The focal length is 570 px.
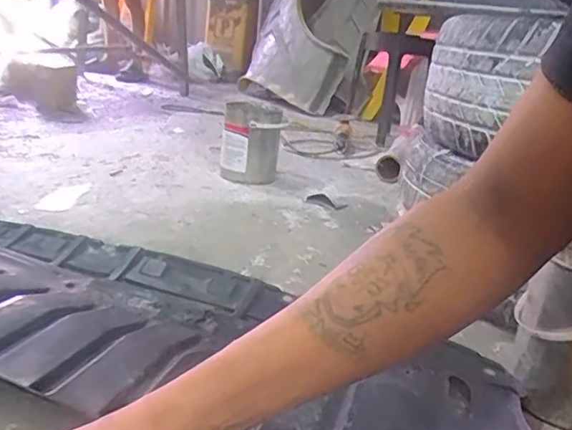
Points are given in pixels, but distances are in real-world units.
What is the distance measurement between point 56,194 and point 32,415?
739mm

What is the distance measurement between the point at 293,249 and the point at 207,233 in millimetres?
188

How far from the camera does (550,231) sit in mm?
340

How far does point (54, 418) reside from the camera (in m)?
0.626

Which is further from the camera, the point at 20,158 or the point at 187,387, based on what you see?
the point at 20,158

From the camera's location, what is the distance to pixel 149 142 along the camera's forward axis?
1798mm

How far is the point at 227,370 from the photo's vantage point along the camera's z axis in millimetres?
341

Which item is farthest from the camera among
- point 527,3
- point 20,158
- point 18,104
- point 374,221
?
point 18,104

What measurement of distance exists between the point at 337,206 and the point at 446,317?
3.563 ft

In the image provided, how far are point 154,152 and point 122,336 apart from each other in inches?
43.07

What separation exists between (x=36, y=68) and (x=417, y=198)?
63.76 inches

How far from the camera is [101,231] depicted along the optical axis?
44.16 inches

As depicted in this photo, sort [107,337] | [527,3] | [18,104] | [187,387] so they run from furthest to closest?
[18,104] > [527,3] > [107,337] > [187,387]

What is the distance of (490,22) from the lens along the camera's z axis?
0.893 meters

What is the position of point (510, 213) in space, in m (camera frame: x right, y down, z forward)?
(0.134, -0.001, 0.339)

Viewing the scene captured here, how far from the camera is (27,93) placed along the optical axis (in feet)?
6.966

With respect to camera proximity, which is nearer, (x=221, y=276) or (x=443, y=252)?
(x=443, y=252)

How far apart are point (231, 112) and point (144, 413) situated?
51.80 inches

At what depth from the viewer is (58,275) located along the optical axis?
0.847m

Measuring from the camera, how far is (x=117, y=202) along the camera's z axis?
1278mm

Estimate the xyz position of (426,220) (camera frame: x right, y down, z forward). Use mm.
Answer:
(89, 3, 359)

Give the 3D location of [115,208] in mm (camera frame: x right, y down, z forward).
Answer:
(-374, -13, 1250)

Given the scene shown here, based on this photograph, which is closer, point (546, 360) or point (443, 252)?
point (443, 252)
